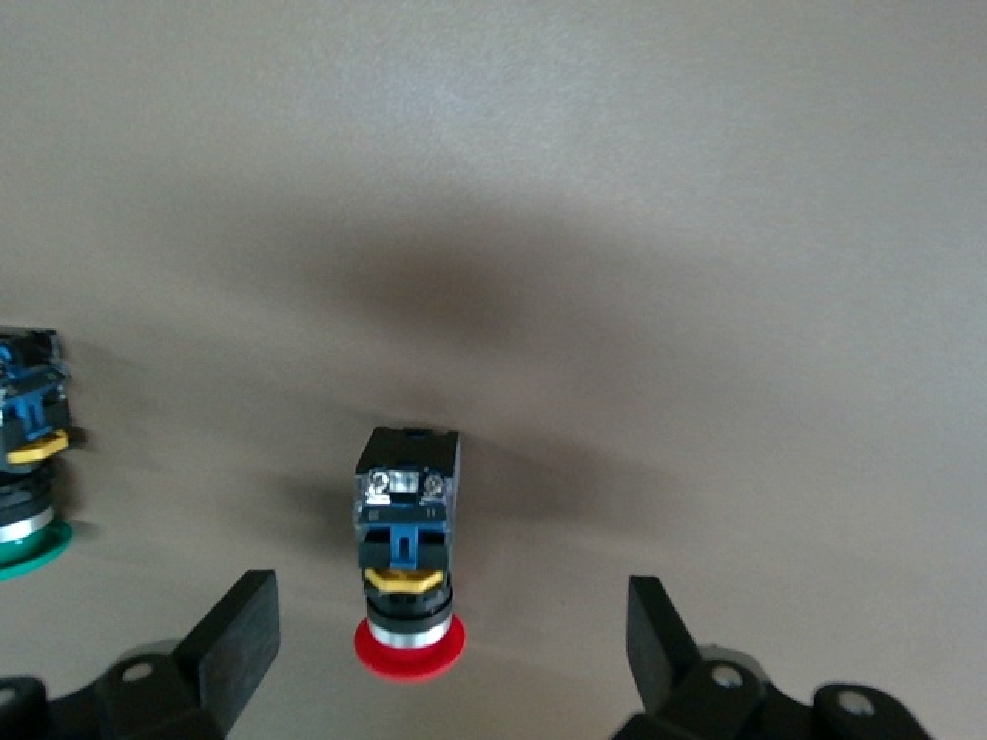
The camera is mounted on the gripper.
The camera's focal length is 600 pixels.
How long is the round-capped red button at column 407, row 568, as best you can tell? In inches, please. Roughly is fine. Looks like 3 in.
